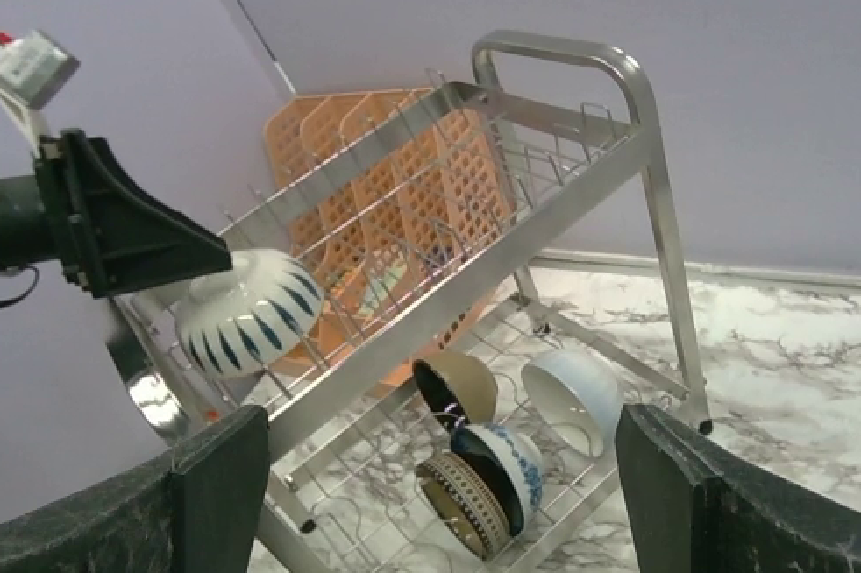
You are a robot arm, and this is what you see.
Looking at the image, is the white bowl near (248, 314) situated on the gripper's left or right? Reply in plain English.
Answer:
Pretty sure it's left.
Would a 18 centimetres advance of the TCP along its approach vector fall short of the white bowl near (248, 314)? (Y/N)
Answer:
Y
